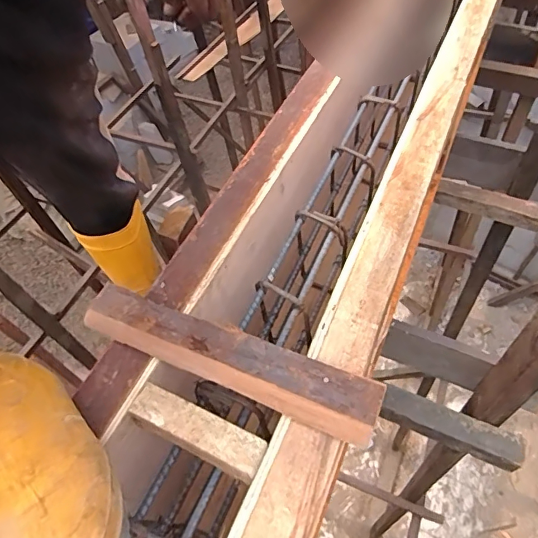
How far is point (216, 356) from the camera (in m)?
0.491
